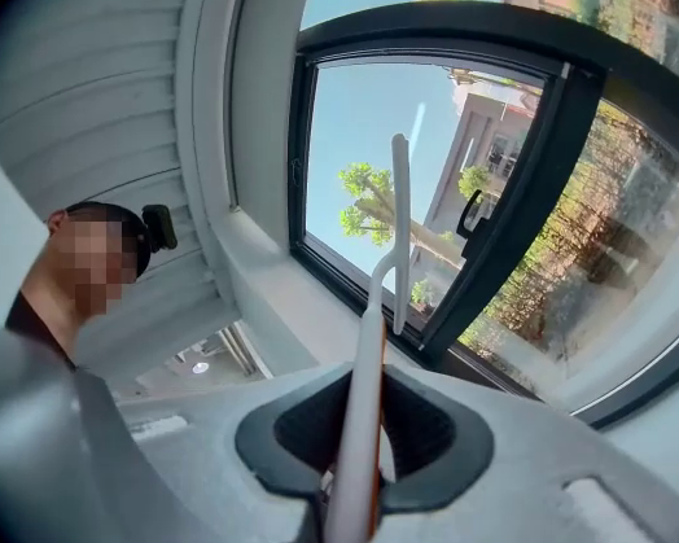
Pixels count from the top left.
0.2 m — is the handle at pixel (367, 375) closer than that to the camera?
Yes.

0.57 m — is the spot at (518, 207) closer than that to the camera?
Yes.

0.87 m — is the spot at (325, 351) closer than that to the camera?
Yes.

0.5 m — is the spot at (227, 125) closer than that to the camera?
No.

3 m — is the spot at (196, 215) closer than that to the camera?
Yes.

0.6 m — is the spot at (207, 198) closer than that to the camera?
No.

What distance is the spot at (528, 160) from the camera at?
Around 0.227 m.

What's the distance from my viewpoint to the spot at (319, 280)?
Around 0.882 m.

